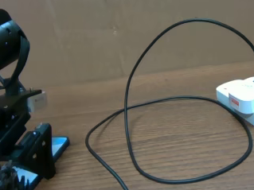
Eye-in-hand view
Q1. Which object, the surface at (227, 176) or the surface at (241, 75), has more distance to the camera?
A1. The surface at (241, 75).

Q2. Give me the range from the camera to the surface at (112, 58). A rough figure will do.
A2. Approx. 65 cm.

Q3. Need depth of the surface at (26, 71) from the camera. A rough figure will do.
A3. Approx. 72 cm.

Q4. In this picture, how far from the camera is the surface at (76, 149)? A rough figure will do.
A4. Approx. 44 cm.

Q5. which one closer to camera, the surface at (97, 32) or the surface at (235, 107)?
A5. The surface at (235, 107).

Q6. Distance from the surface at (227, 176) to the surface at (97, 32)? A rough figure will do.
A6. Approx. 45 cm.

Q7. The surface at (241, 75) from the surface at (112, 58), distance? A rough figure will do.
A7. Approx. 31 cm.

